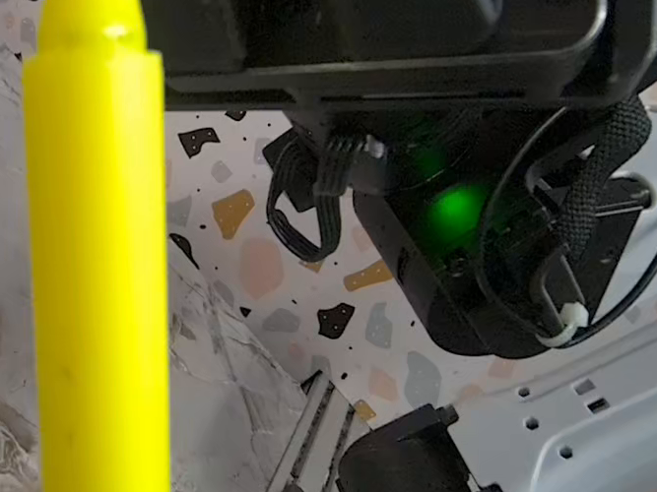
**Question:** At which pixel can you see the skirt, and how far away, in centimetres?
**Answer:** I can't tell, because I don't see any skirt.

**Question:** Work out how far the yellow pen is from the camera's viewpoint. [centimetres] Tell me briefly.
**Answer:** Maybe 6.7 centimetres.

